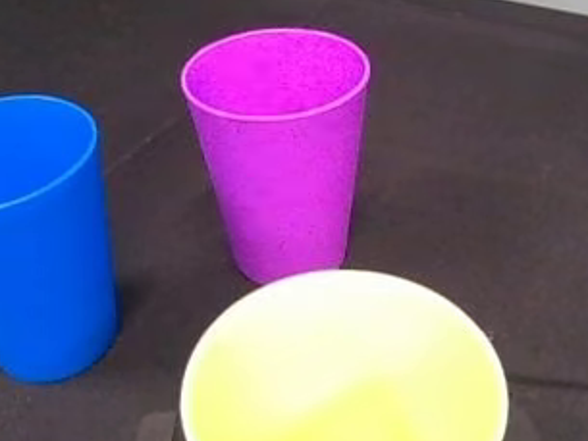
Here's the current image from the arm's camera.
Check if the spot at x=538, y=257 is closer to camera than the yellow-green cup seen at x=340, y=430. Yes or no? No
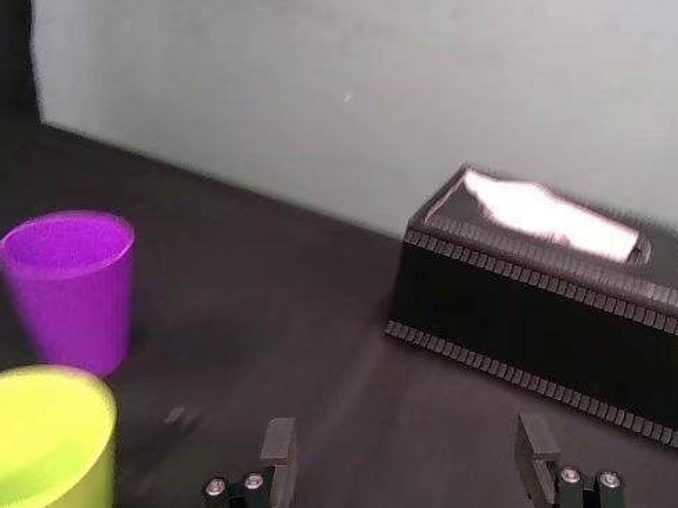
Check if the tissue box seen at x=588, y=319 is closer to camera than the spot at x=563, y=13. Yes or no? Yes
